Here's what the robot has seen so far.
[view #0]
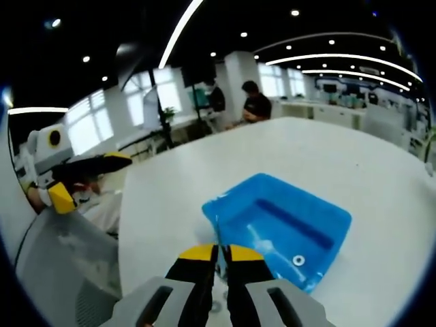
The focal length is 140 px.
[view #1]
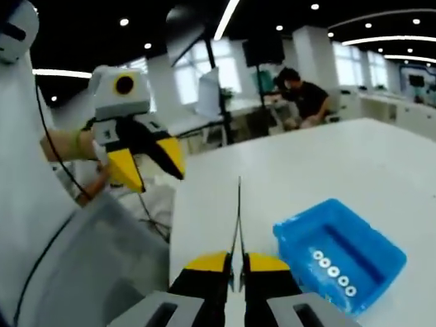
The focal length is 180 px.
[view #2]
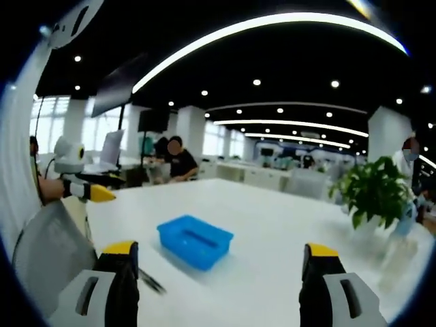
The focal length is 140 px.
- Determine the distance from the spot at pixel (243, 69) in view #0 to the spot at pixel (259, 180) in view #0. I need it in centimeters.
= 363
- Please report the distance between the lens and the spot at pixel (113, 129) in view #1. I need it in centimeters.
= 17
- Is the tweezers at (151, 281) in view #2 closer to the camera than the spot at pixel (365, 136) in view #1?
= Yes.
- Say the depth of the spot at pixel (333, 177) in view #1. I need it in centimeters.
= 37
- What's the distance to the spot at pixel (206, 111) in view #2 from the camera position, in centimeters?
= 401
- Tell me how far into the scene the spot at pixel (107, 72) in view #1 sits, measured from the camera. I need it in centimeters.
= 16
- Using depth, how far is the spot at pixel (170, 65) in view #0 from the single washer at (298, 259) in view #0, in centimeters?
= 421
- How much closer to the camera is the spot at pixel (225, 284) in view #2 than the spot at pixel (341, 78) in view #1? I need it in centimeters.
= 308
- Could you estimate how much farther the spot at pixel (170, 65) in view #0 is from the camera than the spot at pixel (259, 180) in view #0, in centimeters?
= 258
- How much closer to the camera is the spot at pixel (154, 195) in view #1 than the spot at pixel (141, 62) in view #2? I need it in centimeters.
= 93
